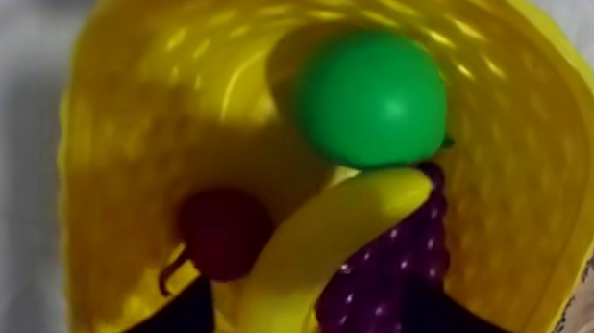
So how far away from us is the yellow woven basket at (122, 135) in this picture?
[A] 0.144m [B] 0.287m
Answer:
A
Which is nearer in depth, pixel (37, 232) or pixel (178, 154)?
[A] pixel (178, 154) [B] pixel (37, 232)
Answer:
A
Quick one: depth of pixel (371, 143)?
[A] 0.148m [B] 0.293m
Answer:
A
